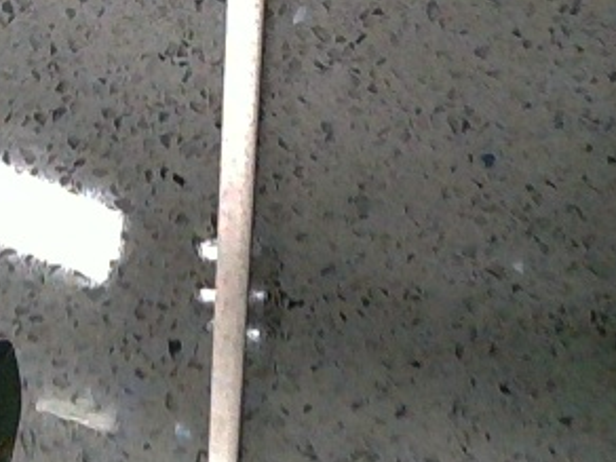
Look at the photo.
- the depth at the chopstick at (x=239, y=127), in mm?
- About 155 mm.
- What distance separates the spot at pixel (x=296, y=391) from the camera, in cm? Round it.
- About 17 cm.
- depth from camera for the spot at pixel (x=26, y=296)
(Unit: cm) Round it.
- About 16 cm.
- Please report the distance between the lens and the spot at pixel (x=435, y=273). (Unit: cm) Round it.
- About 16 cm.
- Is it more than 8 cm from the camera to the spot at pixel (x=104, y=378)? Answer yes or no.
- Yes.
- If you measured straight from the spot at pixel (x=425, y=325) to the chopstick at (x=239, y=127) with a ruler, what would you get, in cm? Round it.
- About 5 cm.
